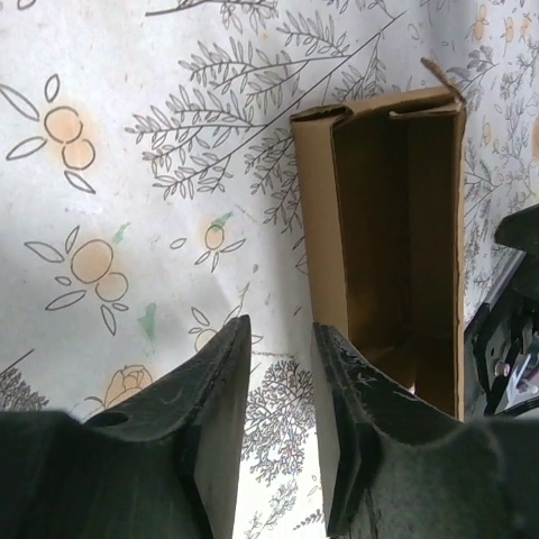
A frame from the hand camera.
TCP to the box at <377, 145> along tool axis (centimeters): 9.9
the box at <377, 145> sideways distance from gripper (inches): 1.6 right
